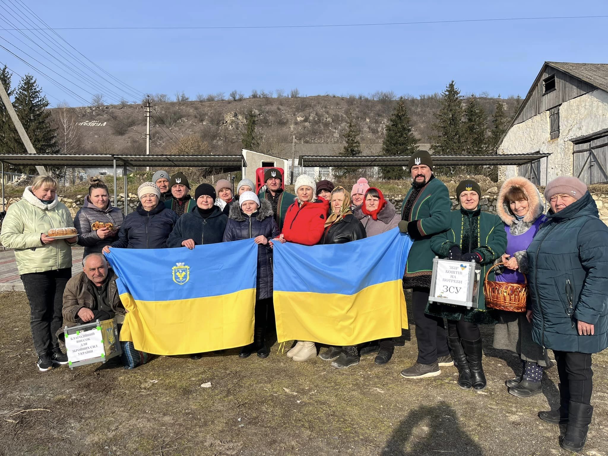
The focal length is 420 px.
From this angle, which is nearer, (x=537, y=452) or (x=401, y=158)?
(x=537, y=452)

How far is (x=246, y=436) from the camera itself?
10.3 ft

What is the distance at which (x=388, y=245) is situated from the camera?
178 inches

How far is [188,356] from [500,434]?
324cm

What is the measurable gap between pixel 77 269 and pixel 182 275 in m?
6.97

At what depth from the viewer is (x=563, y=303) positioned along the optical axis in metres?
2.97

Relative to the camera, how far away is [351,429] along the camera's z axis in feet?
10.5

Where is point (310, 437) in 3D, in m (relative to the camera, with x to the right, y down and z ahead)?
(0.05, 1.54, 3.11)

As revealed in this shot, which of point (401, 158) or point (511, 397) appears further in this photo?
point (401, 158)

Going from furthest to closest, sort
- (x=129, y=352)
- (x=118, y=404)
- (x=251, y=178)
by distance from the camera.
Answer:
1. (x=251, y=178)
2. (x=129, y=352)
3. (x=118, y=404)

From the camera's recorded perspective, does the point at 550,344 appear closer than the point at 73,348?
Yes

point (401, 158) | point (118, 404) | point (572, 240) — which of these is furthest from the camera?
point (401, 158)

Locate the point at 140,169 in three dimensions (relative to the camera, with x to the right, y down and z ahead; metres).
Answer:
(-14.38, -5.11, 37.28)

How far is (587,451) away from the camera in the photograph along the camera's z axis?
2.92 meters

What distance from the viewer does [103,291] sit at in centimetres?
441

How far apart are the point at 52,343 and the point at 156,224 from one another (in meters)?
1.65

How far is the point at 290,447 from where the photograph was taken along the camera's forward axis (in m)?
2.98

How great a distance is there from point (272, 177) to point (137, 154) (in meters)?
9.18

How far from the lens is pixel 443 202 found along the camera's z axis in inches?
157

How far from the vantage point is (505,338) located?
4.01 metres

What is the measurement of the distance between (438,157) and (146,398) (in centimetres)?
1123

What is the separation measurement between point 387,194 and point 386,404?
17.9 m

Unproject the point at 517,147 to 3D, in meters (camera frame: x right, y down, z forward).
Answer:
(13.70, -5.14, 27.14)
